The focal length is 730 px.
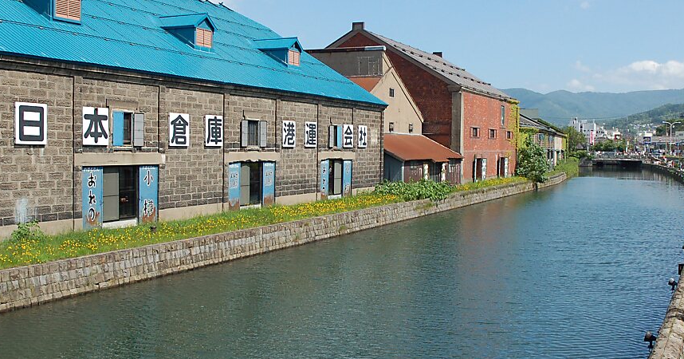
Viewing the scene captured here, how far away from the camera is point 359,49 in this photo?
55961 mm

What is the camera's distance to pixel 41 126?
2432 cm

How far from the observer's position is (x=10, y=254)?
20.5 m

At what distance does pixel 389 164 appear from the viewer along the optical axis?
173ft

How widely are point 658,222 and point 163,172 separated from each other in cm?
3268

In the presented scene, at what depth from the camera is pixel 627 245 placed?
3574 centimetres

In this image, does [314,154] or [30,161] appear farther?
[314,154]

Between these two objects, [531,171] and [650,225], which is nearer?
[650,225]

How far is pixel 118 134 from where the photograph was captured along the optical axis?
90.4 ft

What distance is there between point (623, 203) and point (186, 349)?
167 feet

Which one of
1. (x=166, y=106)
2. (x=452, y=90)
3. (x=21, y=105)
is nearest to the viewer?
(x=21, y=105)

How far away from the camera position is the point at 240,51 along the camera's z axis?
128ft

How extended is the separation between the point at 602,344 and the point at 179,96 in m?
19.5

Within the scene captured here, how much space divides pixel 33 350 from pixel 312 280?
34.6 ft

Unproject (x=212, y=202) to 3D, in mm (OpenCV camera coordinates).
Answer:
(-5887, 1028, 33239)

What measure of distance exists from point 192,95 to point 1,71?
949cm

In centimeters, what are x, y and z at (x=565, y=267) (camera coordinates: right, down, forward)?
(874, 344, 2896)

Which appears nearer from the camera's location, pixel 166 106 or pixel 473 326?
pixel 473 326

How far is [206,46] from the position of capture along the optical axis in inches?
1386

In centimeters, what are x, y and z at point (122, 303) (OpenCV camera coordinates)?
(-624, 352, 2080)

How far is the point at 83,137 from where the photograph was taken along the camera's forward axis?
25981mm

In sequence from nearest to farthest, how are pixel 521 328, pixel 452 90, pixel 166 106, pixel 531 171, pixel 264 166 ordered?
pixel 521 328 → pixel 166 106 → pixel 264 166 → pixel 452 90 → pixel 531 171

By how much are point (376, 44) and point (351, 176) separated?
2127 cm
